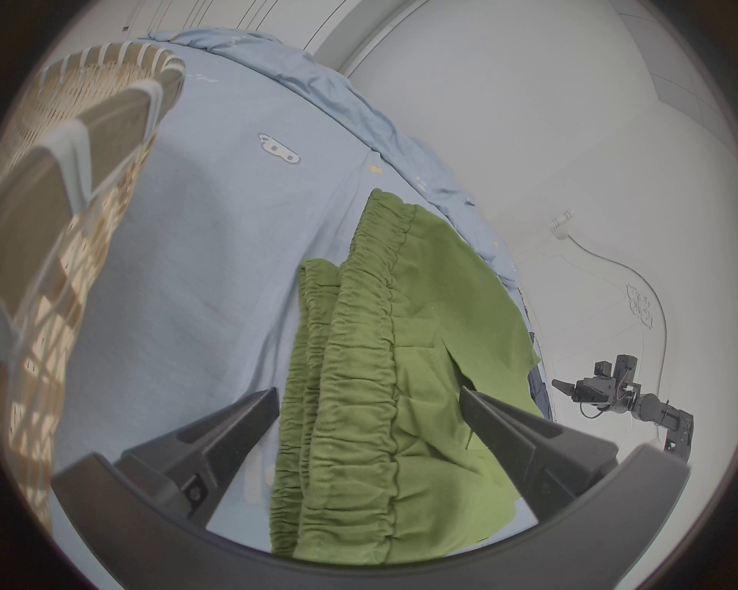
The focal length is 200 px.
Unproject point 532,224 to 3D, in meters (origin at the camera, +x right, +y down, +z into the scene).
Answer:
(1.124, -0.493, 1.086)

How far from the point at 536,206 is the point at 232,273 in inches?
69.73

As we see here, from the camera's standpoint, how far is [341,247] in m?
0.156

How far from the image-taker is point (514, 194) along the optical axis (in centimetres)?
129.1

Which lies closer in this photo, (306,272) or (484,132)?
(306,272)

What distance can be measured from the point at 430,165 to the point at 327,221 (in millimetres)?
464

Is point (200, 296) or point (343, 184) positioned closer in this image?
point (200, 296)

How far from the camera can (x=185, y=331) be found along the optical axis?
6.4 centimetres

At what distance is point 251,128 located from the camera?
0.150m

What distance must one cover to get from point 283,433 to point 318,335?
4.7cm

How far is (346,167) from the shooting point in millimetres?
239

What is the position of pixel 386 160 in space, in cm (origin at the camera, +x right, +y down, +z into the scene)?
(4.1, -30.3, 39.5)

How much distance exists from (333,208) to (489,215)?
1790mm

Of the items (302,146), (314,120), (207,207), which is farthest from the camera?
(314,120)

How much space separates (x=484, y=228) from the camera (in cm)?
59.3

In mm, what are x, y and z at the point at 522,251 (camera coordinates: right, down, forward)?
(989, -284, 1075)

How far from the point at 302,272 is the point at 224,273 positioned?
4.4cm

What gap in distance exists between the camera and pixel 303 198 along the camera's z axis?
152 millimetres

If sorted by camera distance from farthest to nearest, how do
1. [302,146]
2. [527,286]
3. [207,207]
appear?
[527,286], [302,146], [207,207]

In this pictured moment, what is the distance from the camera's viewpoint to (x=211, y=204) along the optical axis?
0.094m

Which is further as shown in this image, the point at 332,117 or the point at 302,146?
the point at 332,117

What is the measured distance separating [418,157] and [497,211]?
144.5cm

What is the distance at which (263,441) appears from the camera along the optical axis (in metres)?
0.068
